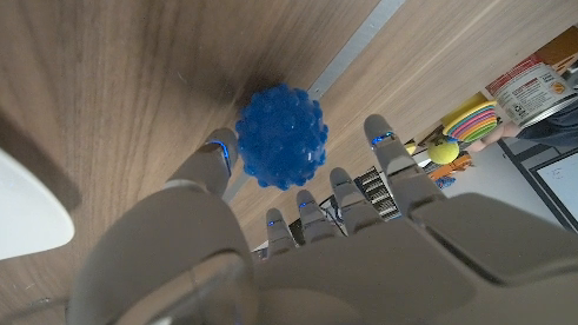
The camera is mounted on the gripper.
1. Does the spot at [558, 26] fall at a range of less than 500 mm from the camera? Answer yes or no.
Yes
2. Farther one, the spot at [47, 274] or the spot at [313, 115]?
The spot at [47, 274]
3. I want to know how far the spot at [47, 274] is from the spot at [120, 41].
Around 328 mm
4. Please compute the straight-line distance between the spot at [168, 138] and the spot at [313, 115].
Around 99 mm
